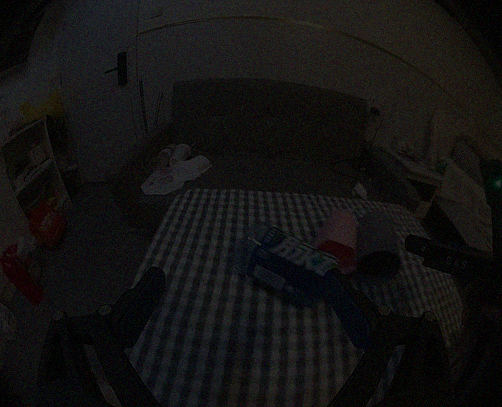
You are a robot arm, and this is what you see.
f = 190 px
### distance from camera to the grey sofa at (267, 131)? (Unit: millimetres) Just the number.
1000

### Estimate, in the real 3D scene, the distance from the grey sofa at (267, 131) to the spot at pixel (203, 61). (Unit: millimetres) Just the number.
589

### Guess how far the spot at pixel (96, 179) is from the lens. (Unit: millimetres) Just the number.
1399

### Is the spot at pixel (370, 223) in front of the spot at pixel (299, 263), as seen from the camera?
no

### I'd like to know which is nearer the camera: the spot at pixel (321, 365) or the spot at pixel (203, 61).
spot at pixel (321, 365)

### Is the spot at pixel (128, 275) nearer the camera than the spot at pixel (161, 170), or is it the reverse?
spot at pixel (128, 275)

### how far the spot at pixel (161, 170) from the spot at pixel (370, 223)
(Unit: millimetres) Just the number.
929

